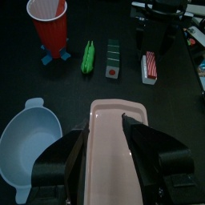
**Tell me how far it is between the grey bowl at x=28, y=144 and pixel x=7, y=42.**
29.0 centimetres.

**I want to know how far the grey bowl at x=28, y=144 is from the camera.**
28.2 centimetres.

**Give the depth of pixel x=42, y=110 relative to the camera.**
27.3 centimetres.

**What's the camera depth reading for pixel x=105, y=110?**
33.6 centimetres.

